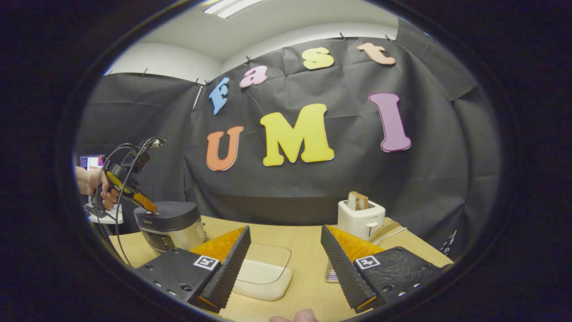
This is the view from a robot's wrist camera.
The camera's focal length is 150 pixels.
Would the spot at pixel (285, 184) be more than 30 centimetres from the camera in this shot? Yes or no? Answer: Yes.
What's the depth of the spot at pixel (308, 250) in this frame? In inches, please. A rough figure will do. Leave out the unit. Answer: 17
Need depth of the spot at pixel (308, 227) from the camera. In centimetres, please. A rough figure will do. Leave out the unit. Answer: 64
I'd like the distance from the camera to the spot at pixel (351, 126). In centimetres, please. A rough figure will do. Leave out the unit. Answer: 59
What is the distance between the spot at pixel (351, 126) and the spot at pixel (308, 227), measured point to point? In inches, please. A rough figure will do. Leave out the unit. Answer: 23
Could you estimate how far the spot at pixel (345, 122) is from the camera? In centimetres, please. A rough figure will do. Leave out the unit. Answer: 61
